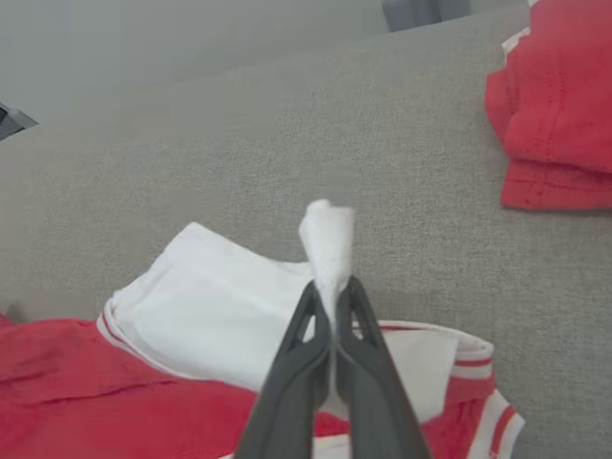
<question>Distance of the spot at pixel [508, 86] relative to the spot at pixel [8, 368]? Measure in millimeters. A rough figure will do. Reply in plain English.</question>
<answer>Looks like 323 mm.</answer>
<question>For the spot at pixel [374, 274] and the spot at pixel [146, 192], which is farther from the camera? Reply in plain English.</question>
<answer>The spot at pixel [146, 192] sits farther back.</answer>
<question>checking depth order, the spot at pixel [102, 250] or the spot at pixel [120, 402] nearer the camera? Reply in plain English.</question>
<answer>Should be the spot at pixel [120, 402].</answer>
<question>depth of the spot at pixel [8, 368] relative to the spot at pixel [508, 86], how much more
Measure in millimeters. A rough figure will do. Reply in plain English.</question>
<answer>The gap is 43 mm.</answer>
